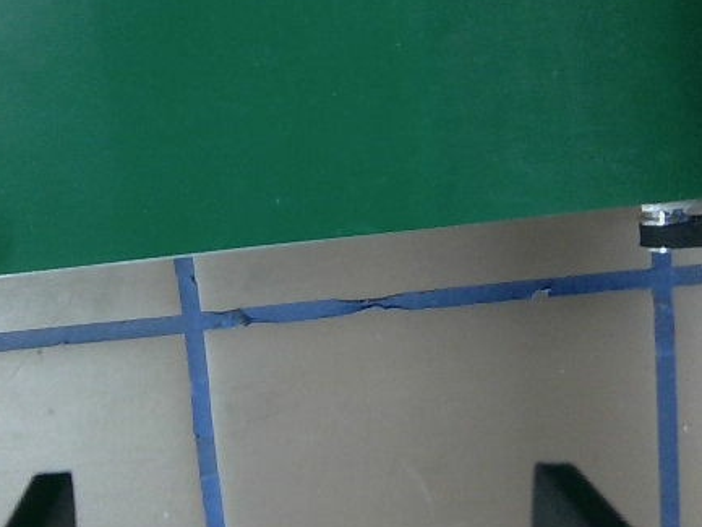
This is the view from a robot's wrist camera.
How far are the pincers' tips from the green conveyor belt at (x=493, y=26)?
About 207 mm
